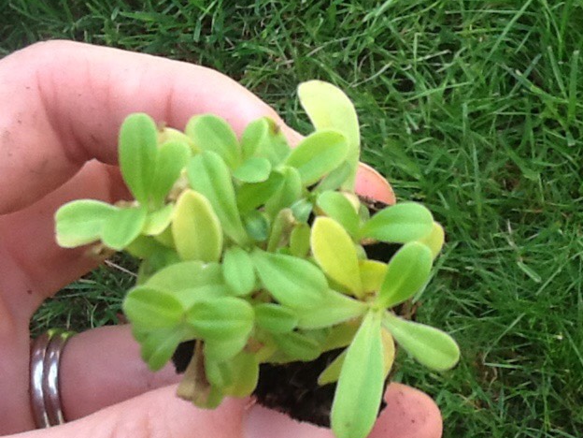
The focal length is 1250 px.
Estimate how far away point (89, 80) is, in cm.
23.3
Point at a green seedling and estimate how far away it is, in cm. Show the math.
Position in the image: (266, 257)
Edges: (120, 167), (457, 358)
Apparent size = sqrt((457 - 120)^2 + (358 - 167)^2) = 387 px
Actual size ≈ 5.2 cm
Distance = focal length * actual size / apparent size = 1250 * 5.2 / 387 = 16.8 cm
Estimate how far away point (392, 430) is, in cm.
24.2
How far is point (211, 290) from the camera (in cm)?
16.7
